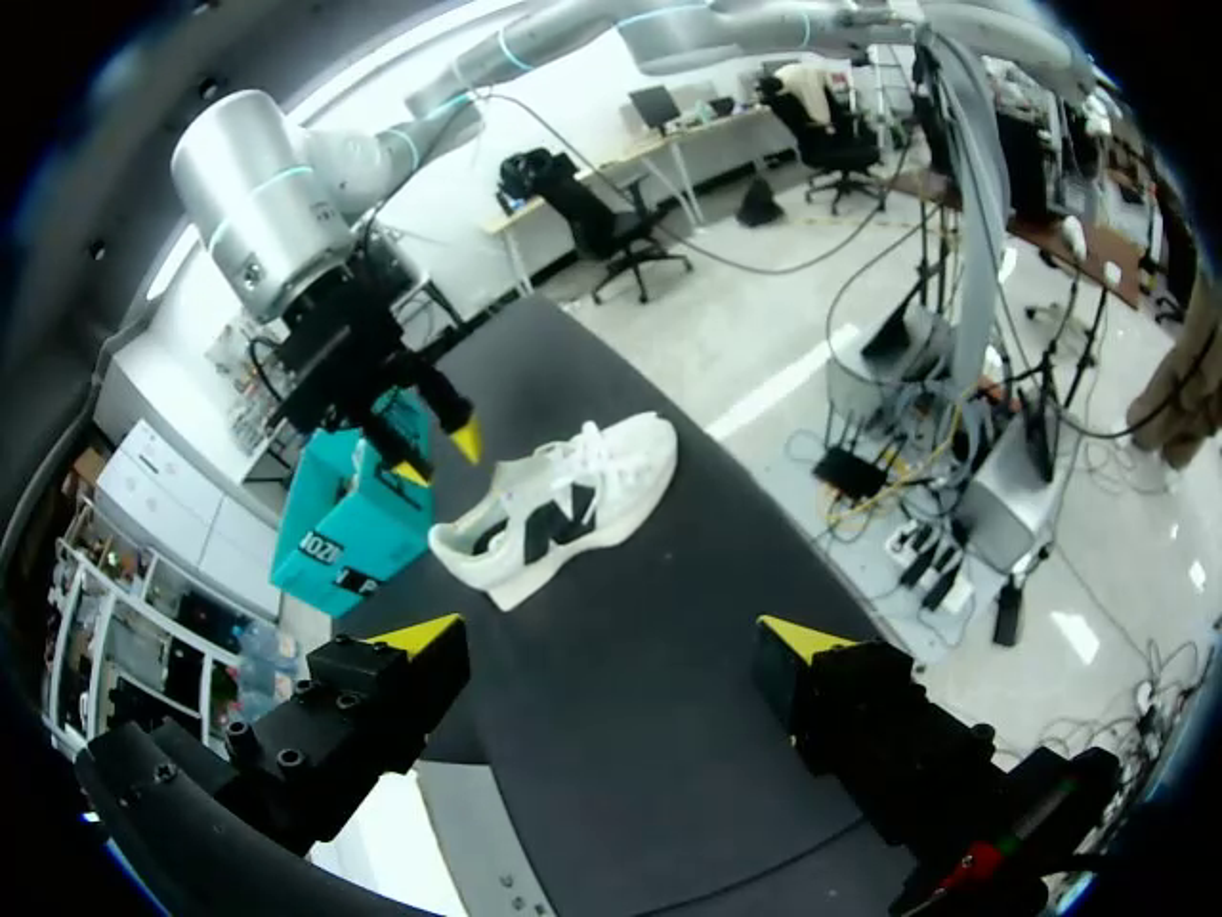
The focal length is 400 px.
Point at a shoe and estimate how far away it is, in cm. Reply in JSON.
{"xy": [566, 501], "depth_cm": 39.1}
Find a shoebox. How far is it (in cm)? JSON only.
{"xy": [358, 520], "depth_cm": 48.2}
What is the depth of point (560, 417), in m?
0.611
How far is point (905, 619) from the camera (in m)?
0.717
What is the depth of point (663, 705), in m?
0.309
